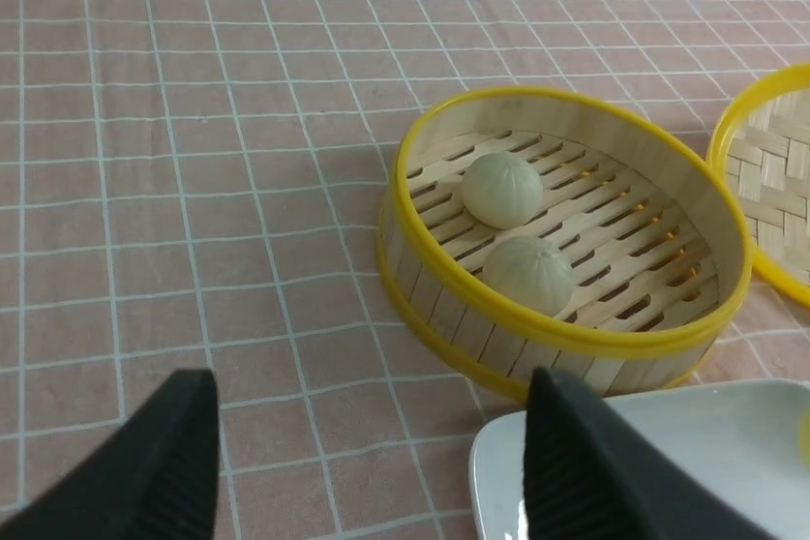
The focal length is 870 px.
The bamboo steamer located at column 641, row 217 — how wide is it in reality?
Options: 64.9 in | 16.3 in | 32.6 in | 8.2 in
8.2 in
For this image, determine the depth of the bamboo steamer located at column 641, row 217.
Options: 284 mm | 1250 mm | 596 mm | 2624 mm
596 mm
